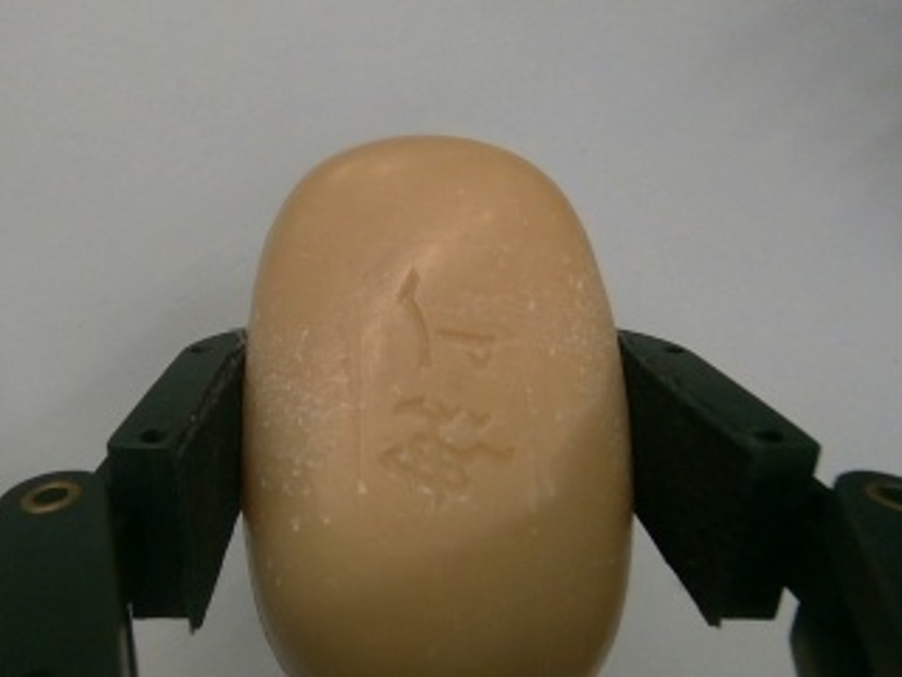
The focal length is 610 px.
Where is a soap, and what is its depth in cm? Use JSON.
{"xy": [441, 489], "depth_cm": 7.2}
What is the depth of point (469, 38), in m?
0.249
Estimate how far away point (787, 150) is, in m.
0.219
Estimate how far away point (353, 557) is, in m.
0.072
